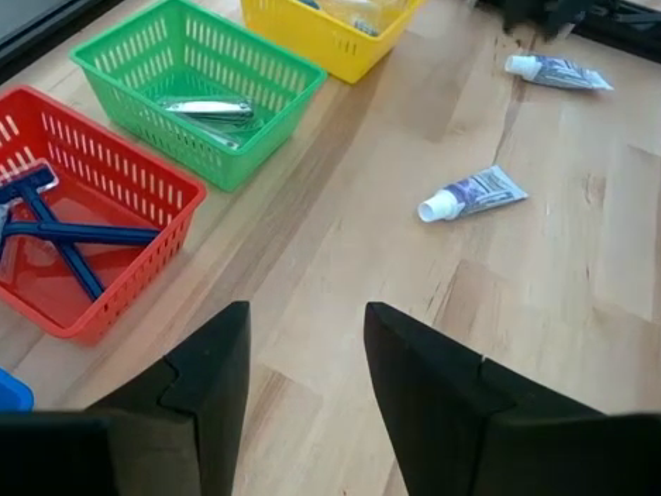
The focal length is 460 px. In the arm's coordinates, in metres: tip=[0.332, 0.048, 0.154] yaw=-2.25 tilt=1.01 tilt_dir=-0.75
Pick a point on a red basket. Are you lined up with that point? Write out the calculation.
Red basket: pixel (40, 207)
Going straight down, the gripper lands at: (251, 469)
Gap right in the picture: about -0.141 m
Gap up in the picture: about 0.141 m
Picture right, in the arm's axes = (cos(yaw), sin(yaw)) = (cos(-2.25), sin(-2.25)) = (-0.628, -0.778)
Picture up, in the arm's axes = (-sin(yaw), cos(yaw)) = (0.778, -0.628)
Move = gap right * picture right + gap up * picture up = -0.141 * (-0.628, -0.778) + 0.141 * (0.778, -0.628) = (0.198, 0.021) m
New position = tip + move = (0.332, 0.048) + (0.198, 0.021) = (0.530, 0.069) m
Distance to move = sqrt(0.198^2 + 0.021^2) = 0.199 m
Lined up (within 0.02 m)? 0.199 >= 0.02, so no
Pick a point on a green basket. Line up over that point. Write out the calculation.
Green basket: pixel (202, 86)
Going straight down, the gripper lands at: (251, 469)
Gap right in the picture: about -0.053 m
Gap up in the picture: about 0.299 m
Picture right, in the arm's axes = (cos(yaw), sin(yaw)) = (cos(-2.25), sin(-2.25)) = (-0.628, -0.778)
Picture up, in the arm's axes = (-sin(yaw), cos(yaw)) = (0.778, -0.628)
Move = gap right * picture right + gap up * picture up = -0.053 * (-0.628, -0.778) + 0.299 * (0.778, -0.628) = (0.266, -0.147) m
New position = tip + move = (0.332, 0.048) + (0.266, -0.147) = (0.598, -0.099) m
Distance to move = sqrt(0.266^2 + (-0.147)^2) = 0.304 m
Lined up already (within 0.02 m)? 0.304 >= 0.02, so no
